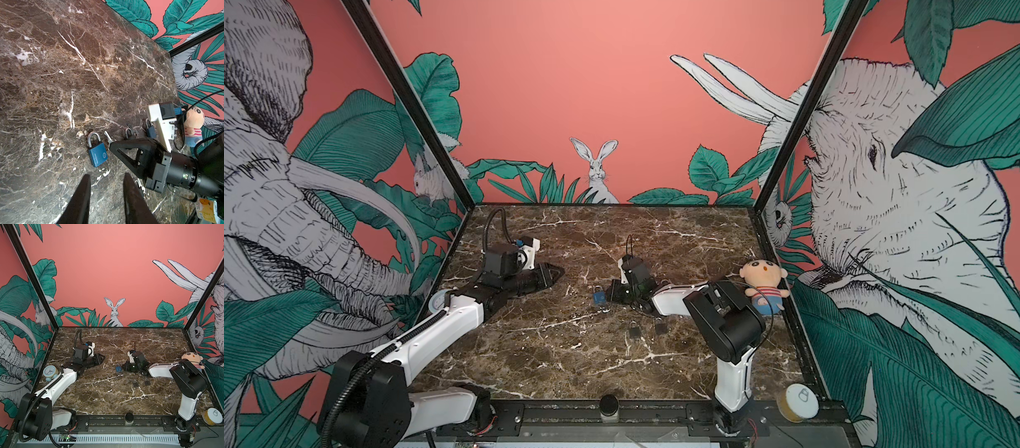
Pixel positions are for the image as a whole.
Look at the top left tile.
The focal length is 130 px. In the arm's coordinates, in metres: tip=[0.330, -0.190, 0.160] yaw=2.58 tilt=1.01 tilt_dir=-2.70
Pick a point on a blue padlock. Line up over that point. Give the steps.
Blue padlock: at (97, 155)
Spot straight below the gripper: (43, 167)
Error right in the picture ≈ 0.095 m
Error up in the picture ≈ 0.016 m
Picture right, in the arm's axes = (cos(yaw), sin(yaw)) = (cos(2.58), sin(2.58)) = (-0.846, 0.533)
Picture up, in the arm's axes = (-sin(yaw), cos(yaw)) = (-0.533, -0.846)
Move = error right × picture right + error up × picture up = 0.095 × (-0.846, 0.533) + 0.016 × (-0.533, -0.846) = (-0.089, 0.037) m
Target = tip + move = (0.330, -0.190) + (-0.089, 0.037) = (0.241, -0.153) m
Distance to move = √((-0.089)² + 0.037²) = 0.096 m
Lined up before moving (within 0.02 m)? 0.096 ≥ 0.02, so no
